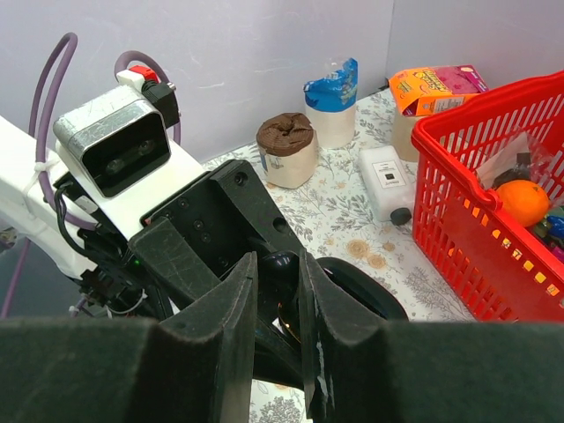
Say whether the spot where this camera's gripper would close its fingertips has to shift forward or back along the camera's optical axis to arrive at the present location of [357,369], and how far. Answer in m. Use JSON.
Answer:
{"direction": "back", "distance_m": 0.102}

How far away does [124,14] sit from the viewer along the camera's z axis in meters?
0.588

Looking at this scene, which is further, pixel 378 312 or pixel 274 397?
pixel 274 397

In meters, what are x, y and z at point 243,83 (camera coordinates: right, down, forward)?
(-0.087, -0.298, 0.780)

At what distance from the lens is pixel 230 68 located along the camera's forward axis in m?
0.742

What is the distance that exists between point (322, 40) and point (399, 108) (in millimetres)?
268

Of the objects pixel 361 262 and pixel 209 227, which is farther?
pixel 361 262

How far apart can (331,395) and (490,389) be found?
37 millimetres

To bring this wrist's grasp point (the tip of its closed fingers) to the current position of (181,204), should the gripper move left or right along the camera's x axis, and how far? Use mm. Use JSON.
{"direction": "left", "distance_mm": 52}

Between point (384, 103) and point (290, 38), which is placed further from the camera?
point (384, 103)

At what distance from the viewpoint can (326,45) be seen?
813 millimetres

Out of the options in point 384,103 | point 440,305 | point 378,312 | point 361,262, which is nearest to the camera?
point 378,312

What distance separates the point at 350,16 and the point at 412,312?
0.661 metres

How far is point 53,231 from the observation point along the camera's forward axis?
421mm

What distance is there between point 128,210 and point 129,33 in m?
0.572

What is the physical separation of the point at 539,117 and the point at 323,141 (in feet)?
1.296

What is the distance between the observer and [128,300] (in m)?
0.559

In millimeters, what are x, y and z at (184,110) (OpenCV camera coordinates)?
(-215, -230, 758)

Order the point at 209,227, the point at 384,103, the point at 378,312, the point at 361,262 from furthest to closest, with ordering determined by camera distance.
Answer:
the point at 384,103
the point at 361,262
the point at 209,227
the point at 378,312

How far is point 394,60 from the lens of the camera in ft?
2.986

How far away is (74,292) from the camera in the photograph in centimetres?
63.3

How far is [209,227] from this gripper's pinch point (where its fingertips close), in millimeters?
59

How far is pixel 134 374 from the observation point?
0.032 meters

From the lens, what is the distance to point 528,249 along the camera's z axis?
0.335 meters

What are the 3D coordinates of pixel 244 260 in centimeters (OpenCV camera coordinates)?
(-1.4, 1.7, 13.0)

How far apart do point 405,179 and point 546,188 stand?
24.0cm

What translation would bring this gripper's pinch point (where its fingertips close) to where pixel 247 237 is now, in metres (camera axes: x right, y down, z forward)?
(-0.019, -0.007, 0.048)
